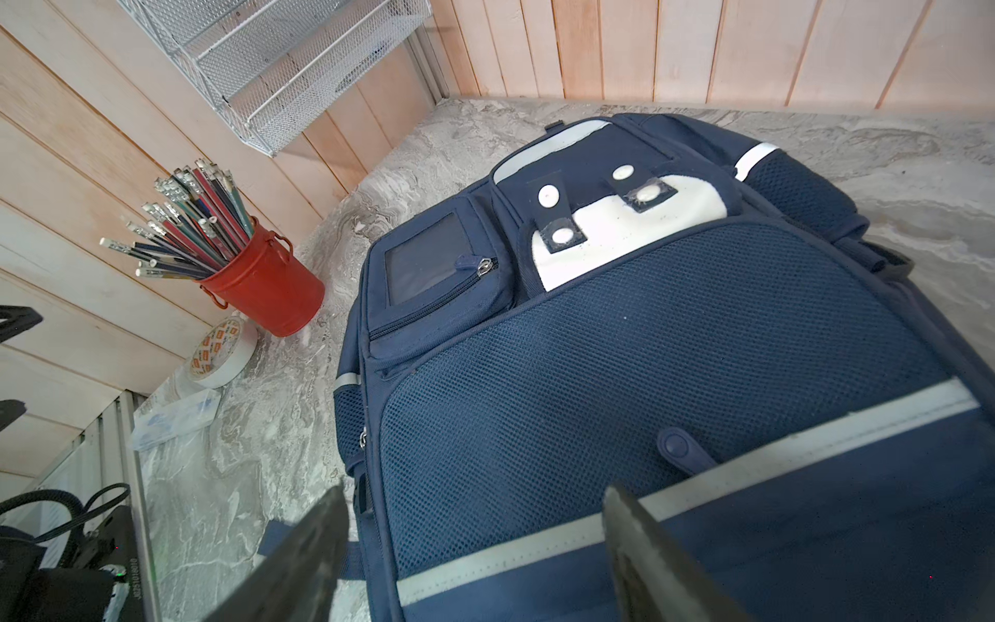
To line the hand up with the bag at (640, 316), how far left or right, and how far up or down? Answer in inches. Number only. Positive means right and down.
(3.4, -0.1)
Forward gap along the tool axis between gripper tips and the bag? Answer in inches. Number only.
3.6
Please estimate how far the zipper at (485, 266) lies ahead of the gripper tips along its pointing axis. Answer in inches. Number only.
6.8
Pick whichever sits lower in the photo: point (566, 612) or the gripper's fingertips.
point (566, 612)
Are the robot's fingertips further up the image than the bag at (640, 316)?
no
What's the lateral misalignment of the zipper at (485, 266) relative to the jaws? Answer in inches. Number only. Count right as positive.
0.4
